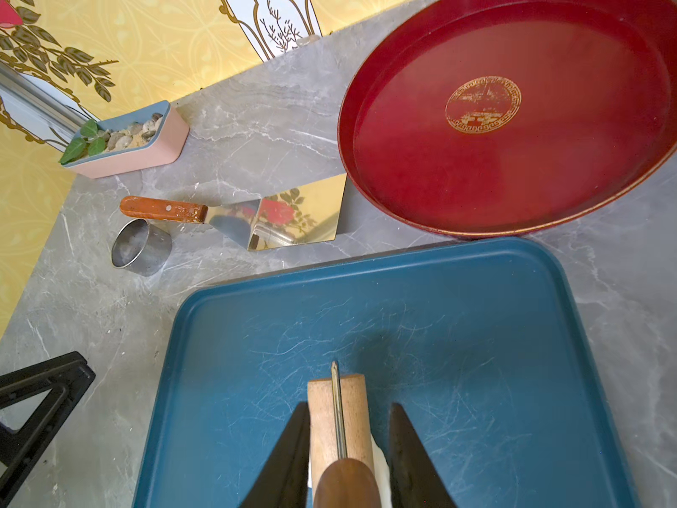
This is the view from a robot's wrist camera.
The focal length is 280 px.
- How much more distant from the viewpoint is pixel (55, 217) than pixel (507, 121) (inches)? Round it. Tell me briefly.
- Just about 13 in.
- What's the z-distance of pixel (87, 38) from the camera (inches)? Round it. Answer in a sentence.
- It's about 20 in away.
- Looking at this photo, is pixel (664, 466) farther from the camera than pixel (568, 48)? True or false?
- False
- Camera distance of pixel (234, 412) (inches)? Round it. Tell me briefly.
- Roughly 11 in.
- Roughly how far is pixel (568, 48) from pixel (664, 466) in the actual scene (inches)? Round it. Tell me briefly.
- Around 13 in, point to point.
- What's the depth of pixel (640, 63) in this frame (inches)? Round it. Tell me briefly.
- Roughly 10 in from the viewpoint.
